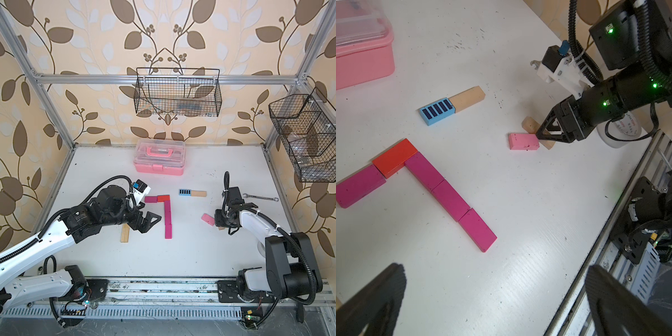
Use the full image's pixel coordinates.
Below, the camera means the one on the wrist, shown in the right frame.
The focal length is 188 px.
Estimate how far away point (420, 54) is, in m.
0.385
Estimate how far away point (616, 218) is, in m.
0.388
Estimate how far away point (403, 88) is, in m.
0.345
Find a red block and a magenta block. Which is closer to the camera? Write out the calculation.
Red block: at (394, 157), depth ≈ 28.5 cm
Magenta block: at (358, 186), depth ≈ 25.8 cm
Depths: 25.8 < 28.5
Closer: magenta block
